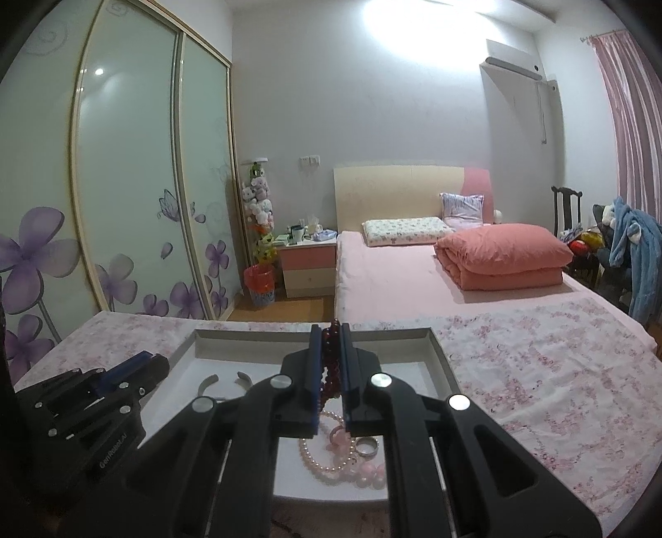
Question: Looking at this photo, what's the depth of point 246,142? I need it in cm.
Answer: 200.2 centimetres

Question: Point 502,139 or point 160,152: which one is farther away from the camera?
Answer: point 502,139

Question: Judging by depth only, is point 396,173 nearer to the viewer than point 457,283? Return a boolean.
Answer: false

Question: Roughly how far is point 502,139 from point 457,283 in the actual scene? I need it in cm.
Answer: 183.9 centimetres

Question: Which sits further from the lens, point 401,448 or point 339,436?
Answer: point 339,436

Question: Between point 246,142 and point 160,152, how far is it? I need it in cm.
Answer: 104.2 centimetres

